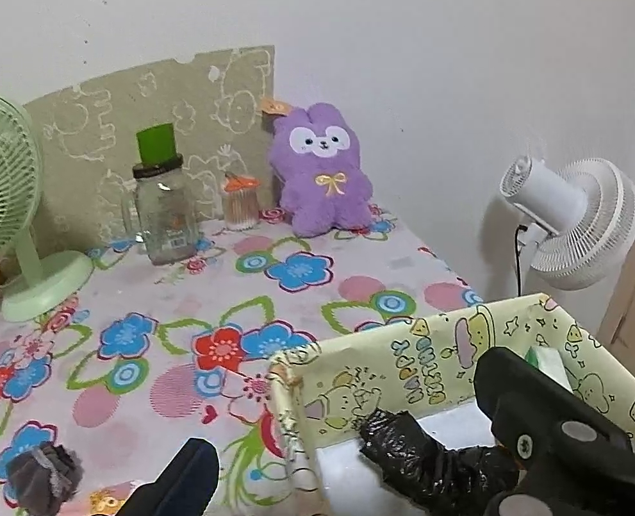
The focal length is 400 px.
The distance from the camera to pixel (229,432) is 28 cm.
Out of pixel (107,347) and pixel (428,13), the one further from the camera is pixel (428,13).
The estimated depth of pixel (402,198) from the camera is 75 cm.
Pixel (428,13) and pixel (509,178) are 35 cm apart.
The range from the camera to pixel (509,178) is 68 cm.
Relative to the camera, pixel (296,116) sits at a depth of 59 cm.
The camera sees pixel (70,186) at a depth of 56 cm.
